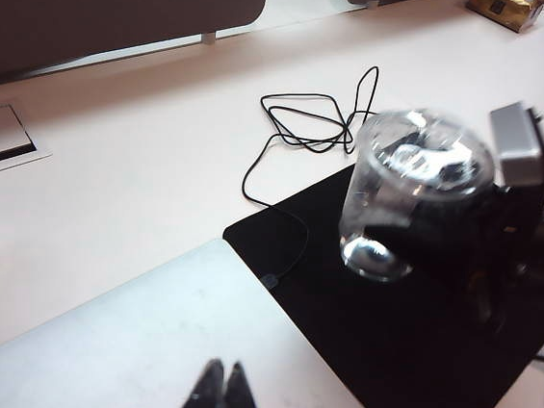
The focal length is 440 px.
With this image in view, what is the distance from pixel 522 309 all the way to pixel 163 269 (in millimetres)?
373

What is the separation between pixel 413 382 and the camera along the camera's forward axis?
389mm

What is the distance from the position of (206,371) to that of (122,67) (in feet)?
1.564

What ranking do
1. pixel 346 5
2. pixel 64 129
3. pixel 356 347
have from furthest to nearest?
pixel 346 5 > pixel 64 129 > pixel 356 347

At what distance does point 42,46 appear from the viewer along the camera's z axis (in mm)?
561

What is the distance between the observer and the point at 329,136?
0.615 m

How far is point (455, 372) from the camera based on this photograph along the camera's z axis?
1.320 feet

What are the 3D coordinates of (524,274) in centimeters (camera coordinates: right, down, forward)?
(18.3, 5.1, 32.0)

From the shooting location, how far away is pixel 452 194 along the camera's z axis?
29.6 cm

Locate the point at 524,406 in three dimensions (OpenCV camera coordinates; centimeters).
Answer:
(22.6, 18.2, 39.5)

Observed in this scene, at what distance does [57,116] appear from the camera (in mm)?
550

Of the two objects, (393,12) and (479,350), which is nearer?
(479,350)

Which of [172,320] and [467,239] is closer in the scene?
[467,239]

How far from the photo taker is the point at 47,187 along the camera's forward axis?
473 mm

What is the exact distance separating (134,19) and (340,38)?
15.18 inches

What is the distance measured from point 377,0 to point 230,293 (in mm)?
787

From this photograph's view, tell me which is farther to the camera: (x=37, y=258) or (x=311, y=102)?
(x=311, y=102)

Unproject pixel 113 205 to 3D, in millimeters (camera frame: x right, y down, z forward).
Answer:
(-171, 2, 471)

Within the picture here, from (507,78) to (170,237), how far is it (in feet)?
2.331

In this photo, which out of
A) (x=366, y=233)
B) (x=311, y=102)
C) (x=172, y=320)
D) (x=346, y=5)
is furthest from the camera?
(x=346, y=5)

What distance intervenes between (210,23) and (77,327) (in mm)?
514

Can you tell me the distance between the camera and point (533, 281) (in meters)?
0.325

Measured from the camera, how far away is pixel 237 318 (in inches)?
15.17
